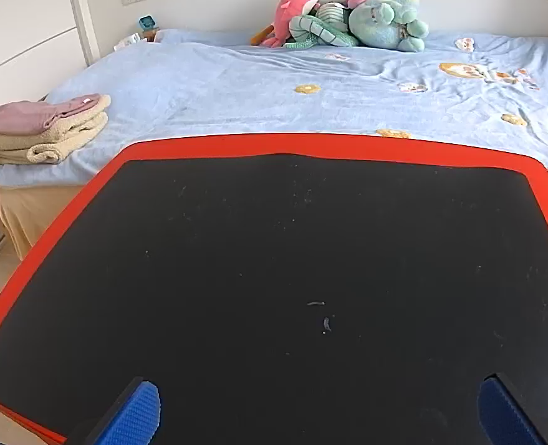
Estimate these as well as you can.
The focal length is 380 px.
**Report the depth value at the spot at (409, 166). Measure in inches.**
20.1

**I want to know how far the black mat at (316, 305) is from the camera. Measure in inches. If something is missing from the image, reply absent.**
13.5

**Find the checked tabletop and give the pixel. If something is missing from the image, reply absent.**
absent

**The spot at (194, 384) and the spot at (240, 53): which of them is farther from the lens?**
spot at (240, 53)

